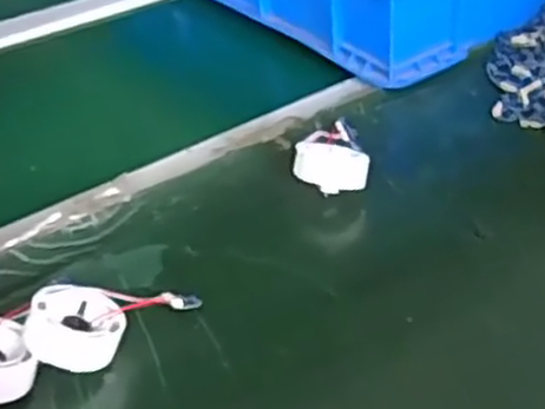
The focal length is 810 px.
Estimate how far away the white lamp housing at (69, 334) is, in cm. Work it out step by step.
Edges: (23, 327), (126, 327)
Actual size: about 6.3 cm
Size in the image = 126 - 23 = 103 px
Distance = focal length * actual size / size in the image = 810 * 6.3 / 103 = 49.5 cm
